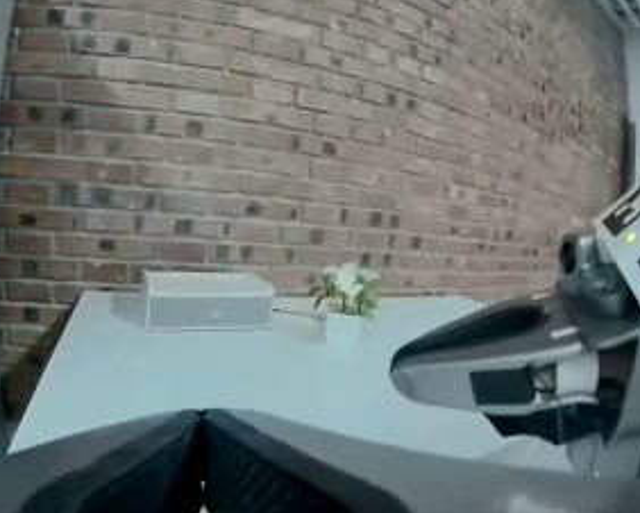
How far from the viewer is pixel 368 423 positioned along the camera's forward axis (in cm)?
44.8

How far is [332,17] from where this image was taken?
0.830 m

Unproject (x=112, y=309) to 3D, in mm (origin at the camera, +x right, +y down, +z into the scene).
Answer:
(-395, 113, 582)

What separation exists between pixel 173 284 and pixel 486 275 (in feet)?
3.891

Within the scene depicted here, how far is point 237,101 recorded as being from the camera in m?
0.741

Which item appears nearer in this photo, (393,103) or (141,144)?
(141,144)

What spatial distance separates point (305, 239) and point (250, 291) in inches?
12.13

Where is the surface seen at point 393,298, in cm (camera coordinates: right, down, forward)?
(22.1, 12.4, 108.0)

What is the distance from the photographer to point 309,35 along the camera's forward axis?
80.6cm

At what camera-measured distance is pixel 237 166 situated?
773mm

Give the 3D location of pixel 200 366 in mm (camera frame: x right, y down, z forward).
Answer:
(-168, 168, 479)

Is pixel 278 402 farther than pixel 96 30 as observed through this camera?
No

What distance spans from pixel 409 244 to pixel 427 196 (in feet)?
0.517

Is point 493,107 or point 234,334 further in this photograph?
point 493,107

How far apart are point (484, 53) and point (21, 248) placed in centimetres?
156.4

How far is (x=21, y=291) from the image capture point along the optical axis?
1.841ft

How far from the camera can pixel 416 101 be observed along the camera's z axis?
3.351 ft

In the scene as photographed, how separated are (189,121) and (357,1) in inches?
23.85

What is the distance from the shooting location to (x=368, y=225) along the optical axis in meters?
1.008

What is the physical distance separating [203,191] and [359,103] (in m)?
0.495

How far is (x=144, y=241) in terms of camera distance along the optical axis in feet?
2.273

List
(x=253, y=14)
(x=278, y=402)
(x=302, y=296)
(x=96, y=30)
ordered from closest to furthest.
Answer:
(x=278, y=402) < (x=96, y=30) < (x=253, y=14) < (x=302, y=296)

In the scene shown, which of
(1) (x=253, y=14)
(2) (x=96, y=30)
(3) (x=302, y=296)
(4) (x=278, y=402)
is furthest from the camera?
(3) (x=302, y=296)
